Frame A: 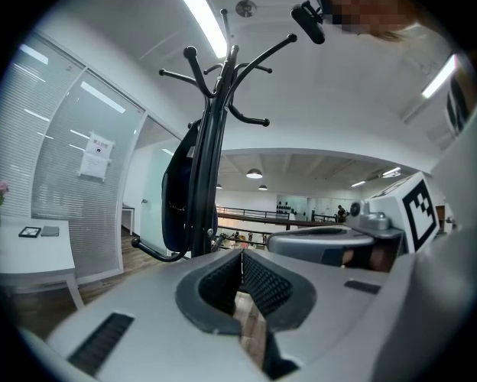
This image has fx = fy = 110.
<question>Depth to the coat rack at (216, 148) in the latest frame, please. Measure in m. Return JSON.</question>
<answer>{"value_m": 0.21}</answer>
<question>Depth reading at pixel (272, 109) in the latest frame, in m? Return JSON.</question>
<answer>{"value_m": 1.83}</answer>
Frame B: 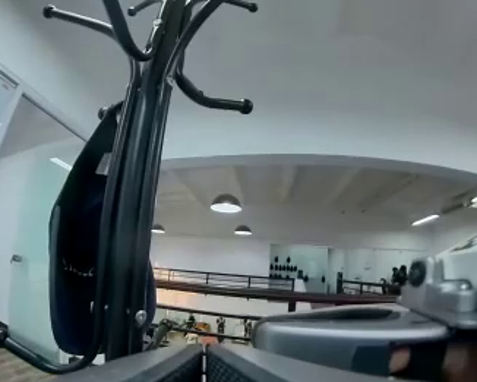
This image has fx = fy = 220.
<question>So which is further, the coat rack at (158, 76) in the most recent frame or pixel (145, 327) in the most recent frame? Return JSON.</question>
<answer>{"value": "coat rack at (158, 76) in the most recent frame"}</answer>
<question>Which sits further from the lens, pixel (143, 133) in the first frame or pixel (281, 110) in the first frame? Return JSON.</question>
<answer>{"value": "pixel (281, 110) in the first frame"}</answer>
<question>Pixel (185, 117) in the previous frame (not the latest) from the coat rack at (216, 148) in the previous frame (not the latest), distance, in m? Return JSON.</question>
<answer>{"value_m": 2.59}</answer>
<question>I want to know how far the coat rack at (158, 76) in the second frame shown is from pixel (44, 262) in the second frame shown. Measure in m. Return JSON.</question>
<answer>{"value_m": 2.41}</answer>
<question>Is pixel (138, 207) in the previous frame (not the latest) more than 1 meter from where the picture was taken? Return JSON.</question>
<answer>{"value": true}</answer>
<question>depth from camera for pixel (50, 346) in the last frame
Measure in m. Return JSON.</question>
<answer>{"value_m": 1.33}</answer>
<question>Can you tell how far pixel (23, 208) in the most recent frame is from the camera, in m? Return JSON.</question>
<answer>{"value_m": 1.72}</answer>
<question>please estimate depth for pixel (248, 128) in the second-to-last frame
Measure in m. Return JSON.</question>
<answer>{"value_m": 2.02}</answer>
